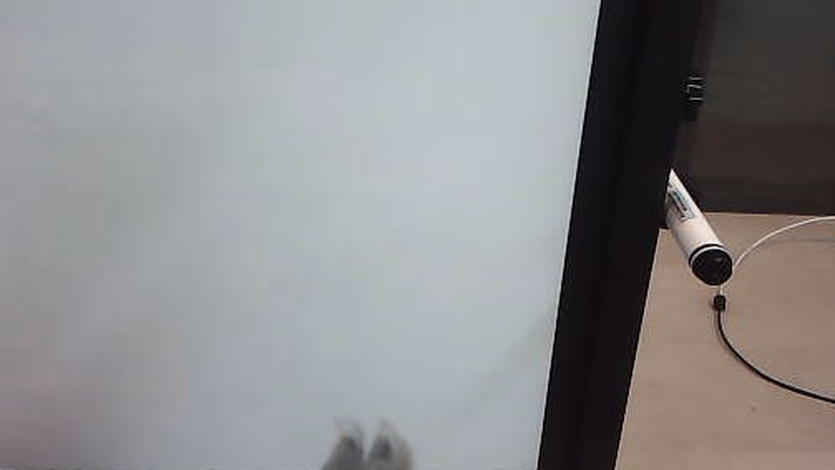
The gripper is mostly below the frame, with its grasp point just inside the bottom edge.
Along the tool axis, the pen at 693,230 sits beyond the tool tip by 7.4 inches.
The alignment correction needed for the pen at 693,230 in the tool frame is 4.3 inches right and 4.1 inches down.
